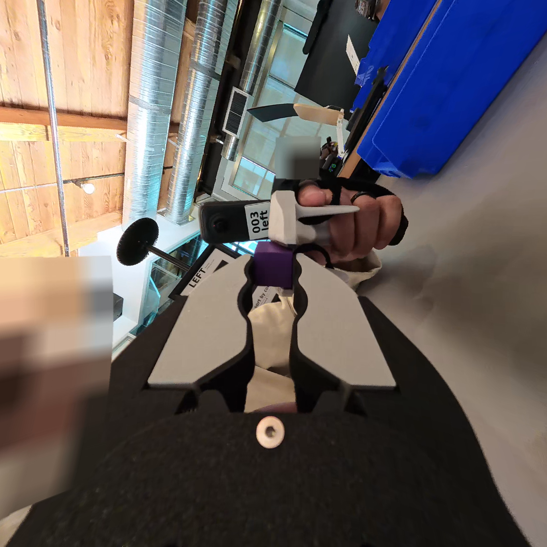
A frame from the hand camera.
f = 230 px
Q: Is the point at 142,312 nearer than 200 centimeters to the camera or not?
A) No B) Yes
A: A
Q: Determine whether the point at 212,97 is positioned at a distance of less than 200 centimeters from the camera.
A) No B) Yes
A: A
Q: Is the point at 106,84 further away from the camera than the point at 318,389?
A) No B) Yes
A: B
